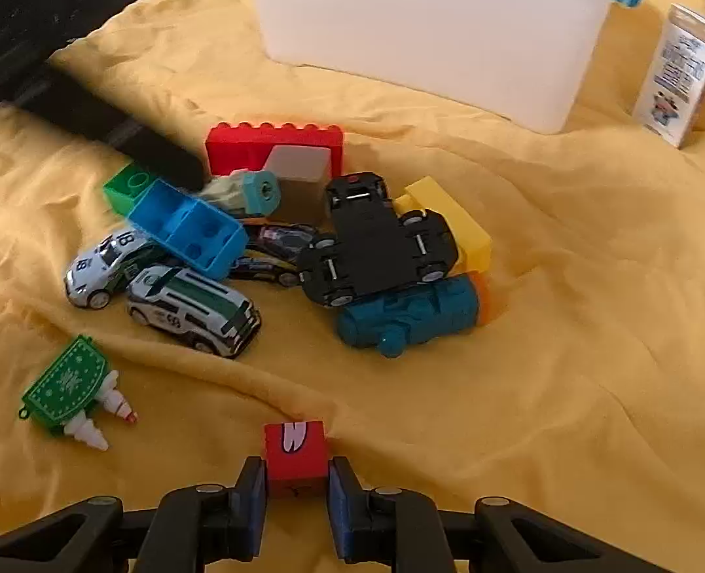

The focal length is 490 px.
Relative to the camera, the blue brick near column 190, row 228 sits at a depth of 19.3 cm.
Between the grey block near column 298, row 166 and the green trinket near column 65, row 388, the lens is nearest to the green trinket.
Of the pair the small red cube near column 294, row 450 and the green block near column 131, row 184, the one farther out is the green block.
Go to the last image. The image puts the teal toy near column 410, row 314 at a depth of 19.3 cm.
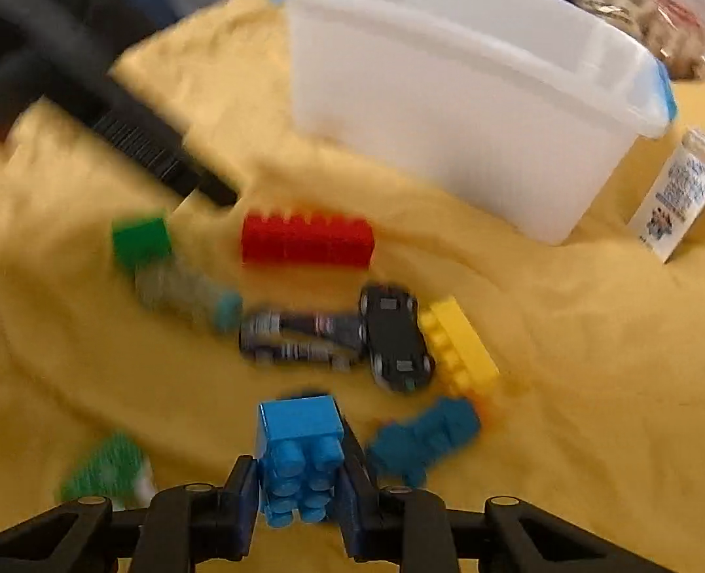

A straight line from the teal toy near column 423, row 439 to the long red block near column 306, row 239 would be 12.4 cm long.
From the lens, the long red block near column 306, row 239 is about 26.9 cm away.
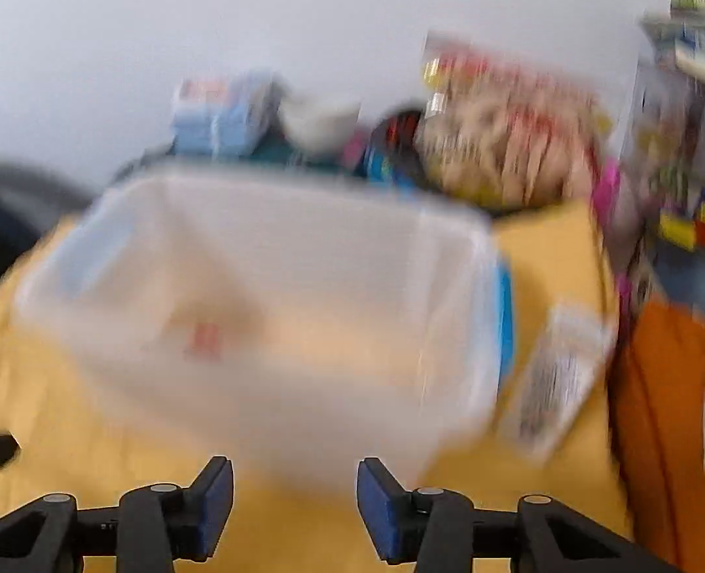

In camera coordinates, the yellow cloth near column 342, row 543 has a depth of 27.6 cm.
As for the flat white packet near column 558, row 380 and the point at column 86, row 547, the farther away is the flat white packet near column 558, row 380.
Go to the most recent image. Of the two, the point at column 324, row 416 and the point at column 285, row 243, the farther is the point at column 285, row 243.
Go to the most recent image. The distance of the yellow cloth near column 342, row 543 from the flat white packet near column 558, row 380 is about 18.0 cm.
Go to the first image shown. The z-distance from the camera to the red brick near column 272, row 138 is 24.8 cm.
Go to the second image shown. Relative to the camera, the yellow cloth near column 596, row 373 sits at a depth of 26.7 cm.
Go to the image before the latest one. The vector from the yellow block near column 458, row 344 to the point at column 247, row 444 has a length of 11.6 cm.
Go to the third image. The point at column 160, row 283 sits 40.0 cm from the camera.
